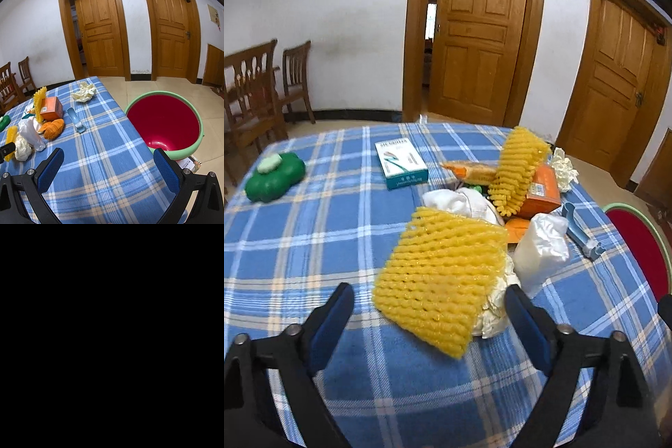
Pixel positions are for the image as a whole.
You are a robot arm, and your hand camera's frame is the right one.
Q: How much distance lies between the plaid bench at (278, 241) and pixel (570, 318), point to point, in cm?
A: About 29.0 centimetres.
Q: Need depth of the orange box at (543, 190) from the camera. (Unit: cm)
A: About 18.7 centimetres.
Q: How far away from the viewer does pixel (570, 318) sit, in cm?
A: About 15.3 centimetres.
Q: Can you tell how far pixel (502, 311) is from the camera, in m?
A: About 0.121 metres.
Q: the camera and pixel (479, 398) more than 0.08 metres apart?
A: Yes.
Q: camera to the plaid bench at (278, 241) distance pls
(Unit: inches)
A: About 6.5 inches.
